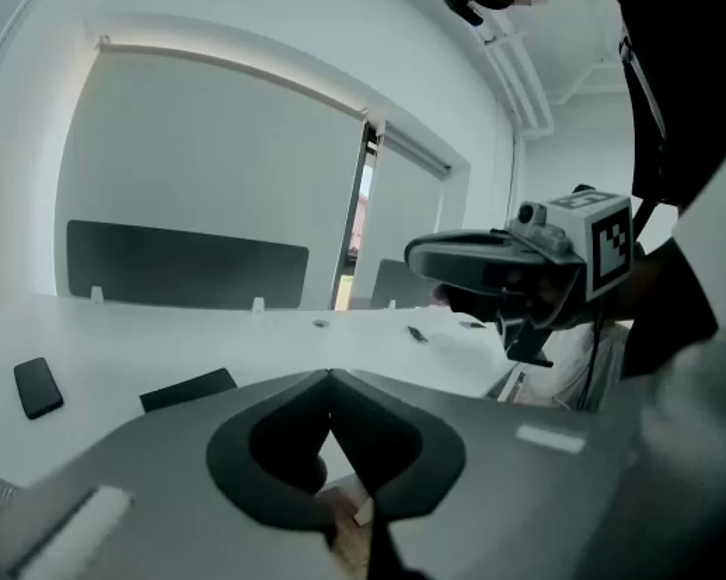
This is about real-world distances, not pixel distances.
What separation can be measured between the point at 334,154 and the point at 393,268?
0.605m

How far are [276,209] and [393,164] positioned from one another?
75.3cm

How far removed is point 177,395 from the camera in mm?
245

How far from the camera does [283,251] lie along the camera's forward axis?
0.676 meters

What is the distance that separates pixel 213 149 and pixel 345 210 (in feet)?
2.095

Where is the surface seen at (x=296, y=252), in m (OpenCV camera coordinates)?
(-0.230, -0.129, 0.700)

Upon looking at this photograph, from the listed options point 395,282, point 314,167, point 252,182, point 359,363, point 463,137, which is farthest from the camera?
point 463,137

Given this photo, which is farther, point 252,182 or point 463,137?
point 463,137

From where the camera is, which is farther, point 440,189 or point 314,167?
point 440,189

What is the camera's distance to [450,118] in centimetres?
117.4

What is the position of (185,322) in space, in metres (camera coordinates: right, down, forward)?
(-0.493, 0.104, 0.474)

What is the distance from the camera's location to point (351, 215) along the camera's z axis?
40.45 inches

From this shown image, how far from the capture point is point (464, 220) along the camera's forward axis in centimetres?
146.3

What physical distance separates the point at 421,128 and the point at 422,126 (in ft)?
0.041

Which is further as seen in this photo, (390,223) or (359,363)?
(390,223)

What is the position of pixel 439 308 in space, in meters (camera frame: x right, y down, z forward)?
(0.457, 0.116, 1.253)

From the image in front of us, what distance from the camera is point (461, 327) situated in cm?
97.9

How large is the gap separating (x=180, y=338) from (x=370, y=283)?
3.124ft

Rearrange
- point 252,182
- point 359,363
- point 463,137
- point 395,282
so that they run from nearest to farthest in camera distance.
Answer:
point 359,363 → point 252,182 → point 395,282 → point 463,137

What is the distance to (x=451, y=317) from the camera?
1.126m

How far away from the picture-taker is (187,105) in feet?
1.418

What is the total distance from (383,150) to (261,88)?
2.323 feet

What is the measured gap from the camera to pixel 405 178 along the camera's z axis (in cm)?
120.2
